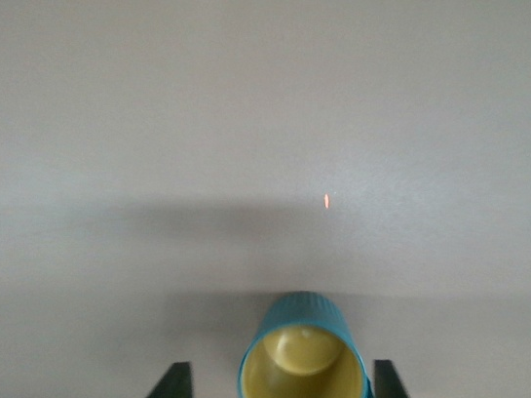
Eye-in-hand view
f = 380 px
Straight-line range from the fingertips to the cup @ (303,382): 16.7 cm.
